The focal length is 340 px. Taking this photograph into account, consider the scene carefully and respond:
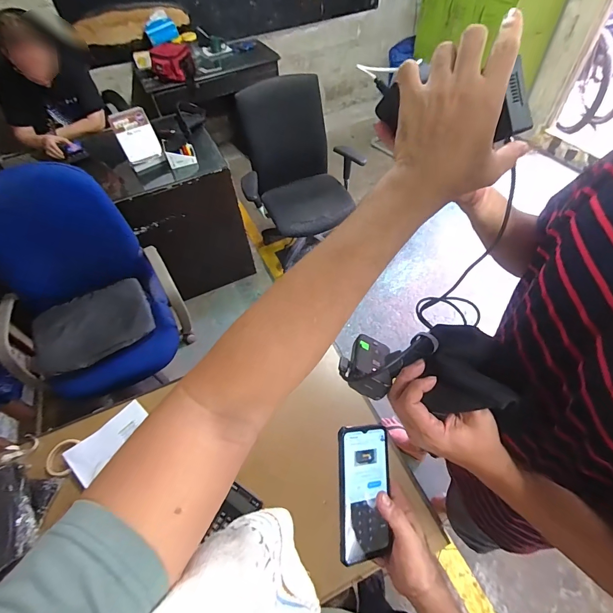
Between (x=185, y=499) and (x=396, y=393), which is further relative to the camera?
(x=396, y=393)

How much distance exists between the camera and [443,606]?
15.78 inches

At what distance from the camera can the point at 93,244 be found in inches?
55.56

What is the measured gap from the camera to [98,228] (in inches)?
54.81

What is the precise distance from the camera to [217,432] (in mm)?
257

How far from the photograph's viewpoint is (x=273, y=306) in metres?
0.298

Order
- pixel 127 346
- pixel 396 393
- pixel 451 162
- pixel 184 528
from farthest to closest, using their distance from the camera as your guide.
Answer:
pixel 127 346 > pixel 396 393 > pixel 451 162 > pixel 184 528

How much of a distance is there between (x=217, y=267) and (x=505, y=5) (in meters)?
2.306

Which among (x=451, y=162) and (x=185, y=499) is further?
(x=451, y=162)

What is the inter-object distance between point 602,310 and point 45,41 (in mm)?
2347

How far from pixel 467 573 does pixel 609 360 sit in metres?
1.282

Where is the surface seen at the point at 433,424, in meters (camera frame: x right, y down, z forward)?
(0.130, 0.121, 0.352)

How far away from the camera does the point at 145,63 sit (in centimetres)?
227.9

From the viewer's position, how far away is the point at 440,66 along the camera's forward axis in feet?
1.003

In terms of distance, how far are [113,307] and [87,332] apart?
14.3 centimetres

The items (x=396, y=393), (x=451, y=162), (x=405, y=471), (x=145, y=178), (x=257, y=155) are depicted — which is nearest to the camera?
(x=451, y=162)

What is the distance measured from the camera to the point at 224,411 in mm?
264

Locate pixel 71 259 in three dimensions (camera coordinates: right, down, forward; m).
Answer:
(-0.971, -0.195, 1.416)

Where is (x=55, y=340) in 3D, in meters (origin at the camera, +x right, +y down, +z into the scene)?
(-1.044, 0.143, 1.429)

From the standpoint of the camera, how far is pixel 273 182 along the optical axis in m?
1.984

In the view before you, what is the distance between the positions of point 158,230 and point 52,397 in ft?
2.992

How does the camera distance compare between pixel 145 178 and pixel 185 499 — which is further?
pixel 145 178

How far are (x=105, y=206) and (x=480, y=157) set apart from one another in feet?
4.741
